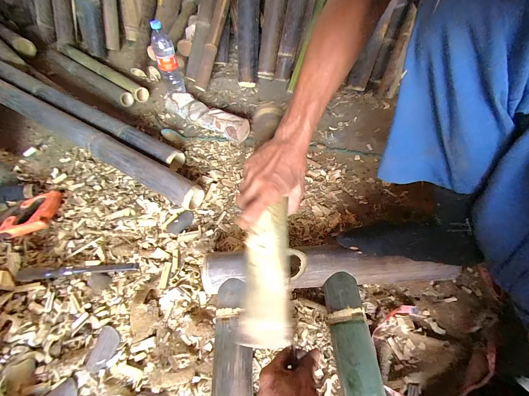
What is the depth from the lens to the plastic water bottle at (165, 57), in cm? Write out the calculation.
Opposite edges: (154, 19), (177, 93)
True size across the view ≈ 27.4 cm
Size in the image = sqrt((177 - 154)^2 + (93 - 19)^2) = 77 px
Focal length ≈ 240 px
Distance = focal length * true size / size in the image = 240 * 27.4 / 77 = 85.4 cm
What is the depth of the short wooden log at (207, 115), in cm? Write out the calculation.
Opposite edges: (163, 97), (249, 135)
True size across the view ≈ 31.1 cm
Size in the image = sqrt((249 - 163)^2 + (135 - 97)^2) = 94 px
Distance = focal length * true size / size in the image = 240 * 31.1 / 94 = 79.4 cm
